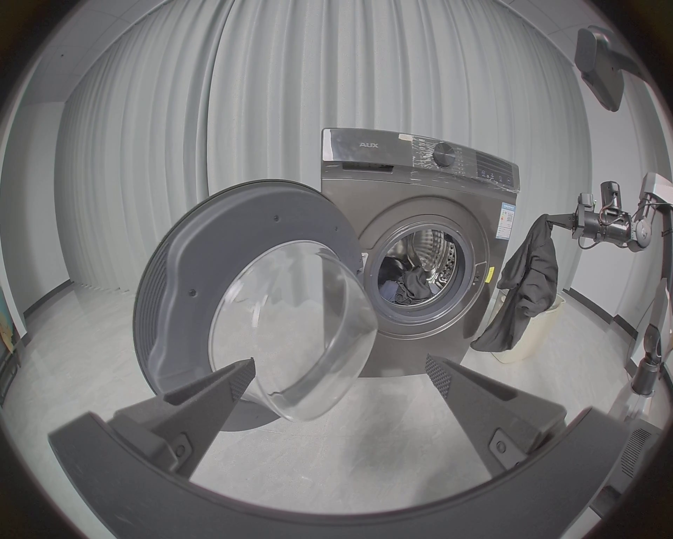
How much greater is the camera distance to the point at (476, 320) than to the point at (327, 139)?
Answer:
Around 190 mm, I think.
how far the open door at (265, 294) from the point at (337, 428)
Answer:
It comes to 575 mm.
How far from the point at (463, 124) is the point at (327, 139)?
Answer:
Straight line: 981 mm.
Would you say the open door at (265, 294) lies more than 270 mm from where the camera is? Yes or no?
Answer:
No.
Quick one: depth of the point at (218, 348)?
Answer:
183 mm.
